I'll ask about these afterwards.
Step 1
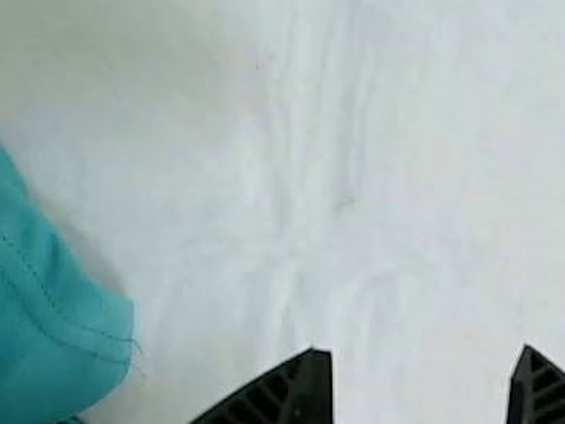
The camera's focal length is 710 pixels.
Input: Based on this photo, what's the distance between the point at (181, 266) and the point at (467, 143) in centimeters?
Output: 9.1 centimeters
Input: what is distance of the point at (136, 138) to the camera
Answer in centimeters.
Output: 21.1 centimeters
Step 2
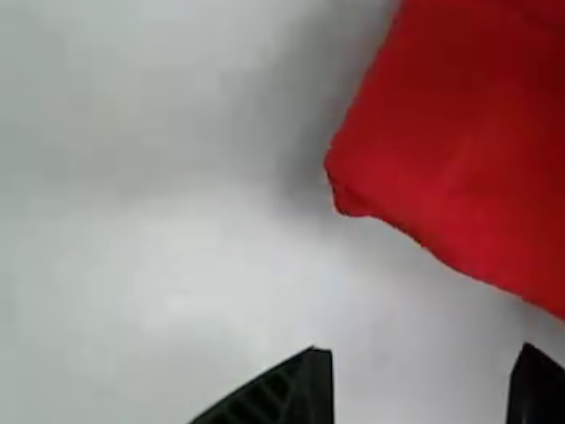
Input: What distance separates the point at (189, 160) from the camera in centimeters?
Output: 16.6 centimeters
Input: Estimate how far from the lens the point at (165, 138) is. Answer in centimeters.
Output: 16.4 centimeters
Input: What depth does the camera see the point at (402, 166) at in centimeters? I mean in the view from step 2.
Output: 14.7 centimeters
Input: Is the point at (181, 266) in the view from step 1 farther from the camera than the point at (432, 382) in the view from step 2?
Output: yes
